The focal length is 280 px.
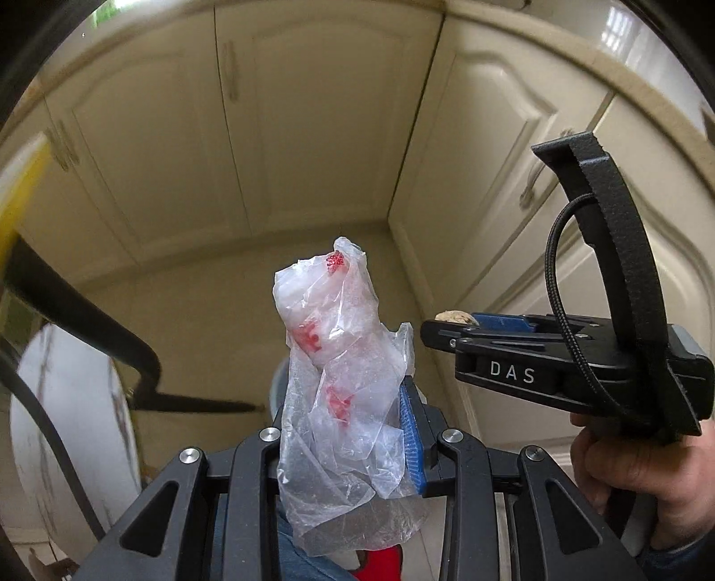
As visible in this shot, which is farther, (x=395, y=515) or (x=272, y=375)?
(x=272, y=375)

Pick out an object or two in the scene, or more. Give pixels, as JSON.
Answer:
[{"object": "crumpled clear plastic bag", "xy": [340, 385]}, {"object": "round white table", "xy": [67, 429]}, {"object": "black leg", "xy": [90, 331]}]

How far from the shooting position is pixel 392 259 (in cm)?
101.2

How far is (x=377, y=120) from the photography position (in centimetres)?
63.1

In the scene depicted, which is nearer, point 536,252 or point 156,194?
point 536,252

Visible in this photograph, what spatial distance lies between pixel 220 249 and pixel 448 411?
36.07 inches

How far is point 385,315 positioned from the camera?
92.9cm

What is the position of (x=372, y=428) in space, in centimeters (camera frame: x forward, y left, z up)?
(9.2, -0.5, -3.8)

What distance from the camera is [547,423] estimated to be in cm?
44.7

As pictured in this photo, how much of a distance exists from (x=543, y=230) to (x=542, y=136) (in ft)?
0.52

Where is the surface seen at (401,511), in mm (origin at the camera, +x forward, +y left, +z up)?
(82, -15, -67)

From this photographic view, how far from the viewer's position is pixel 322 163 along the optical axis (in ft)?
2.39

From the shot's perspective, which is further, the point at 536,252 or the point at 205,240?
the point at 205,240

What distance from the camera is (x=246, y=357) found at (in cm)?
82.0

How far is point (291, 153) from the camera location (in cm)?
67.3

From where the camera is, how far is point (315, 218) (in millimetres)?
926

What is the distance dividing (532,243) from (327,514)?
509mm

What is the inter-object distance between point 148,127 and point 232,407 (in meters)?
0.78
